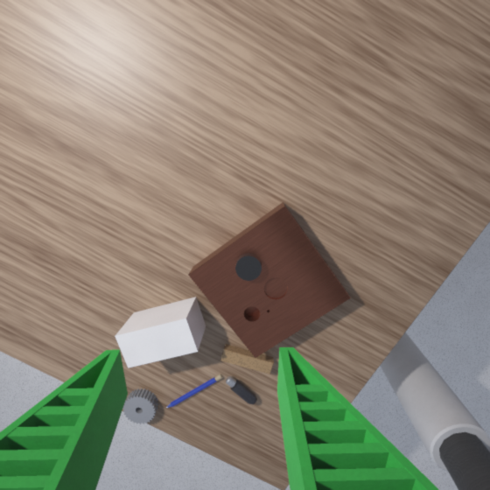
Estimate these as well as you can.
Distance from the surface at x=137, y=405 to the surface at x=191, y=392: 3.3 inches
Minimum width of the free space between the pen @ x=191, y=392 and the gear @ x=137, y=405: 0.5 inches
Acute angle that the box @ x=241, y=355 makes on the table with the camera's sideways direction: 16 deg
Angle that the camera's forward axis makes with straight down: 15 deg
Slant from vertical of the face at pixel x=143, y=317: 0 deg
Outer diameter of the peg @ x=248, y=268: 1.3 inches
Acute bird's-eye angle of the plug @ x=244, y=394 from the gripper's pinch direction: 43 deg
